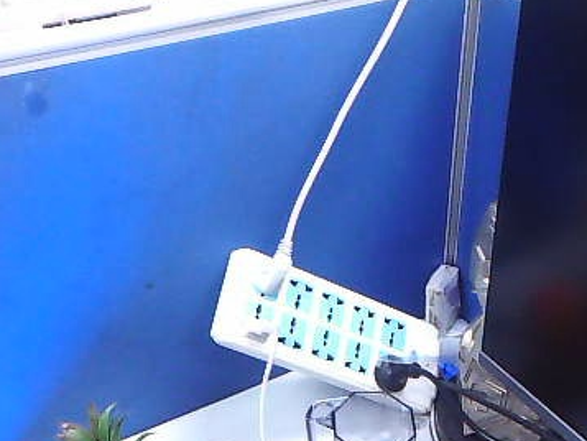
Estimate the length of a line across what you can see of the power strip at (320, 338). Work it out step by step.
True size ≈ 10.1 cm
Edges: (307, 372), (341, 286)
Apparent size = √((341 − 307)² + (372 − 286)²) = 92 px
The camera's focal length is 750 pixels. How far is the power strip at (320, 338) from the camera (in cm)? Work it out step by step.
Distance = focal length × true size / apparent size = 750 × 10.1 / 92 = 82.3 cm
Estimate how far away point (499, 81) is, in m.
0.778
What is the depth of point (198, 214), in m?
0.731
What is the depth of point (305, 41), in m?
0.695
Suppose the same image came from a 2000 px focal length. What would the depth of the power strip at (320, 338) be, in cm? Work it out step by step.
Distance = focal length × true size / apparent size = 2000 × 10.1 / 92 = 219.6 cm
